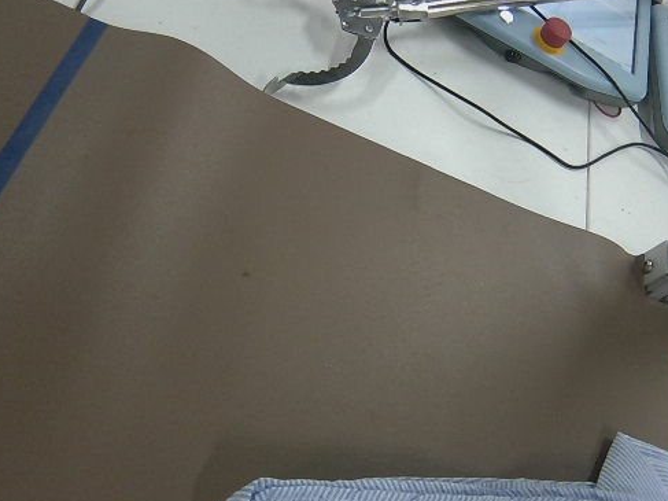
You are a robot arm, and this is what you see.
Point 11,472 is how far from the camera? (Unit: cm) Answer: 24.9 cm
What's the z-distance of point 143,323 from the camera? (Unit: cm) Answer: 29.3 cm
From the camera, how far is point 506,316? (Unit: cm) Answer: 36.6 cm
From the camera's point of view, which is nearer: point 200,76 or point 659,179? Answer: point 200,76
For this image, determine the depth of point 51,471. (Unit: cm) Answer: 25.4 cm
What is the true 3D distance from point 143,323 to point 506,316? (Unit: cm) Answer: 20.0 cm
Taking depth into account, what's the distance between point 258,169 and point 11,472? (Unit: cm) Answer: 18.6 cm
